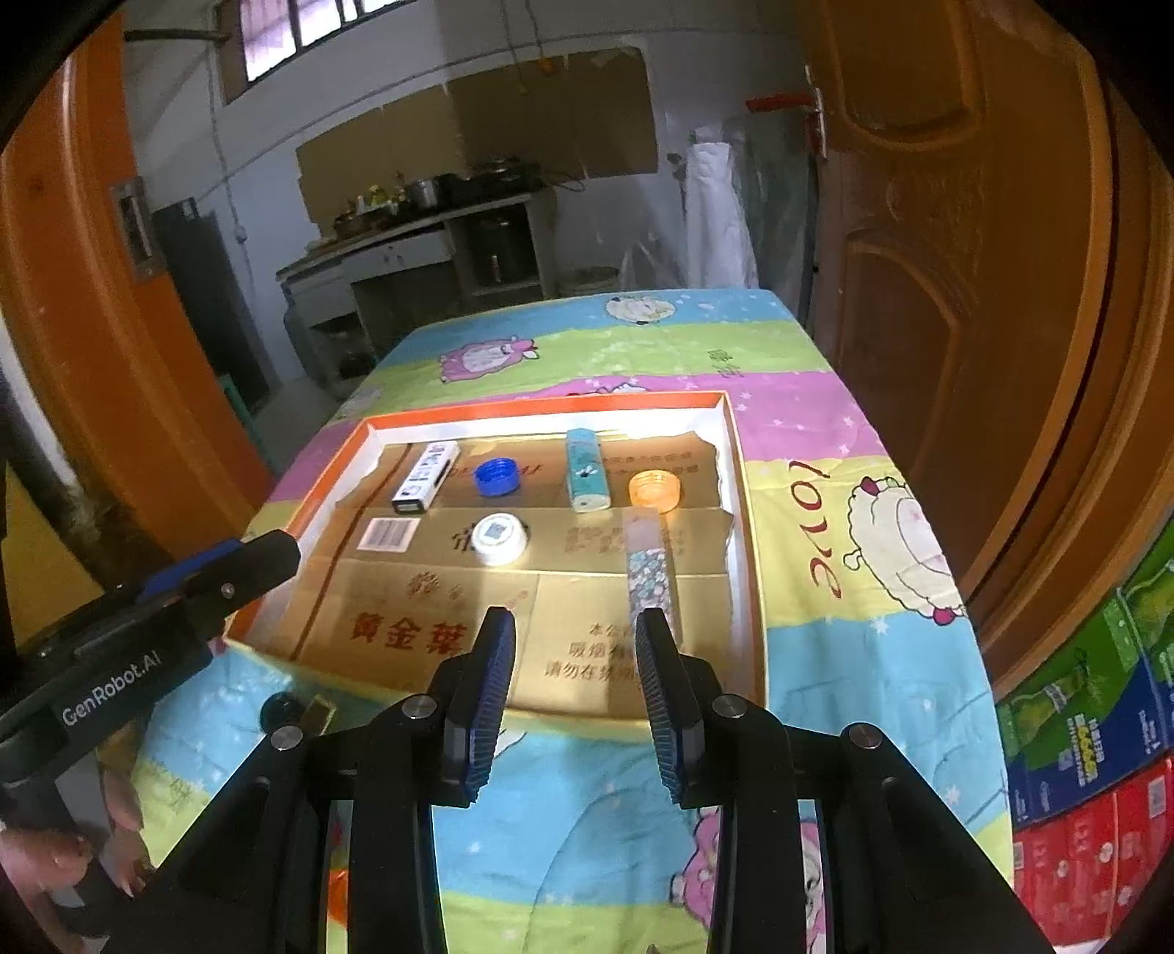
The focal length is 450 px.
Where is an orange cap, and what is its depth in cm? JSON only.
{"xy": [654, 488], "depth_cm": 26.6}
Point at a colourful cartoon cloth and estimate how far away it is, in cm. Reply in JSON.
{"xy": [572, 853], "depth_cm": 14.5}
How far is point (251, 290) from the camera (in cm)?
203.7
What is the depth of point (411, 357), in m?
0.55
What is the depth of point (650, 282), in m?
1.28
